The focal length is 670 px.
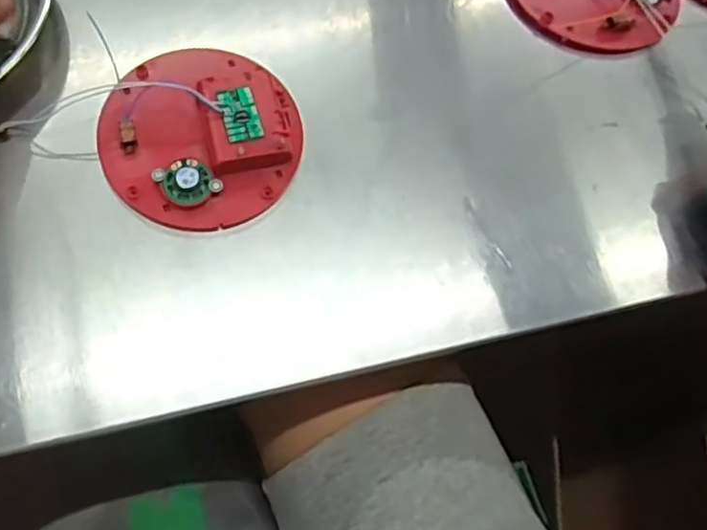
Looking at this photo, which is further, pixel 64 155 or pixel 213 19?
pixel 213 19

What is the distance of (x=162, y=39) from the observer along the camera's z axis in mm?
419

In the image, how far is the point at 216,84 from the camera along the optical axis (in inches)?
15.30

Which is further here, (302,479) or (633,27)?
(633,27)

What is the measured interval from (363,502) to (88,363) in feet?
0.582

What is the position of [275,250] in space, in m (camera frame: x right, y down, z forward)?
(-0.046, -0.010, 0.389)

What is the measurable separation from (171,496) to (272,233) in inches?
8.18

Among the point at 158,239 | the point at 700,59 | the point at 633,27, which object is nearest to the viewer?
the point at 158,239

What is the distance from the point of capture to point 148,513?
0.457 meters

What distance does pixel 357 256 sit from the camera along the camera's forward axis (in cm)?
39.5

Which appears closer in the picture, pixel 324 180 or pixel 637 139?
pixel 324 180

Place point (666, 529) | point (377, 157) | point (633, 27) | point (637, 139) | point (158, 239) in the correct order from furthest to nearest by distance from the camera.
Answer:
point (666, 529), point (637, 139), point (633, 27), point (377, 157), point (158, 239)

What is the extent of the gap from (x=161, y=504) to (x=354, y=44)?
1.102 feet

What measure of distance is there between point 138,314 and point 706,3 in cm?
47.5

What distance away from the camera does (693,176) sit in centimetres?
57.0

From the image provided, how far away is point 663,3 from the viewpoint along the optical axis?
50.4cm

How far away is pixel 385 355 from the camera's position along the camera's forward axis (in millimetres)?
386

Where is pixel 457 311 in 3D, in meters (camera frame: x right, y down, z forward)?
(0.055, 0.023, 0.399)

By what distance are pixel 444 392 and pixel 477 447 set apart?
0.036m

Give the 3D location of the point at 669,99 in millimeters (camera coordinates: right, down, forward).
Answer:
(249, -138, 582)

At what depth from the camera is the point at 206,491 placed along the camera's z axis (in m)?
0.490

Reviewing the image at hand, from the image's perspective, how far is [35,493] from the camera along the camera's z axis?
497 millimetres

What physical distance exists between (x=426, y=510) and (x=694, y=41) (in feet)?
1.305
